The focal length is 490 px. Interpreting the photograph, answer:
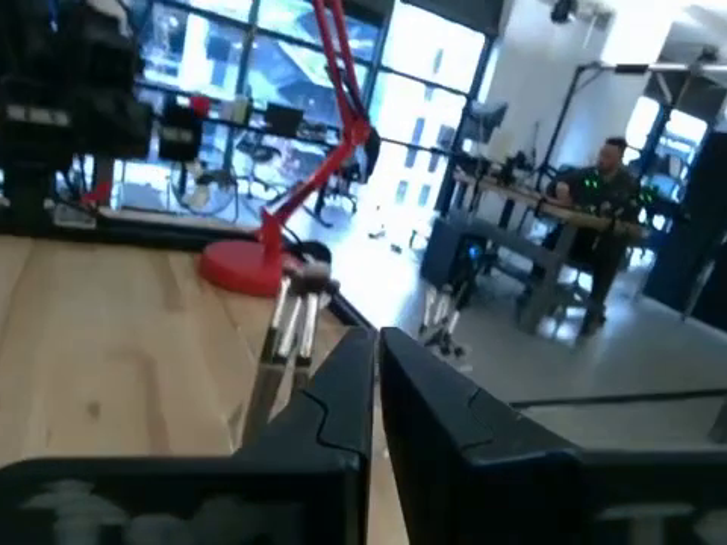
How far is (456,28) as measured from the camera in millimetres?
5158

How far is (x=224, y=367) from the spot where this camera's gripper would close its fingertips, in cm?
37.2

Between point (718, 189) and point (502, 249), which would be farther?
point (718, 189)

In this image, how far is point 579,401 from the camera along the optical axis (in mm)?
2553

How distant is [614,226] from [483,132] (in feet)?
4.148

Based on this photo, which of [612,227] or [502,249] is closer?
[612,227]

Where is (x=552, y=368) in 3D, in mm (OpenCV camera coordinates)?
(1067, 545, 2866)

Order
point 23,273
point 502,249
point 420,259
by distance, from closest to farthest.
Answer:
point 23,273 < point 502,249 < point 420,259

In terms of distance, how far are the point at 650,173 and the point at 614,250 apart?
1.441 meters

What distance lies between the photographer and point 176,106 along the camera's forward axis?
1.656ft

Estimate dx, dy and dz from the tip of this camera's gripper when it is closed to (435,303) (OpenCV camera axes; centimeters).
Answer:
(5.9, 1.0, 33.3)

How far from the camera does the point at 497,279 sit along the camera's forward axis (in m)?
3.855

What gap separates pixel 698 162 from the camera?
14.850 feet

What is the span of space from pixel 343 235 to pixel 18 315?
4.066 metres

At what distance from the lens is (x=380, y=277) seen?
3.629 metres

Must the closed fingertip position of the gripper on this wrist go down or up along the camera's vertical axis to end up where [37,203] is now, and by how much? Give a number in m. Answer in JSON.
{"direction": "up", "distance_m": 0.106}

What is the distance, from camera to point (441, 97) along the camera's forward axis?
529.2 centimetres

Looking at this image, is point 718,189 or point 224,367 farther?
point 718,189

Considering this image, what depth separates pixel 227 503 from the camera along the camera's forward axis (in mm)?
34

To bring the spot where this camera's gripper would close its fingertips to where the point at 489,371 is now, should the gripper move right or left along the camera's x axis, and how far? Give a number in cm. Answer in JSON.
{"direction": "right", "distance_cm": 64.8}

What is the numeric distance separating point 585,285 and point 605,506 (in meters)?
3.959

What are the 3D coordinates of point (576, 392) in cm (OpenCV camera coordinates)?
(110.8, 62.8, 264.0)

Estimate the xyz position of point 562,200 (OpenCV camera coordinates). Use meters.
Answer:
(1.355, -0.493, 3.438)

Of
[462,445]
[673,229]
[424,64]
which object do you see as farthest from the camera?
[424,64]

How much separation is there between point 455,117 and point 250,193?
2468 millimetres

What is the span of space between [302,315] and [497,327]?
3040mm

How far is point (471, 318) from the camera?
3.323 meters
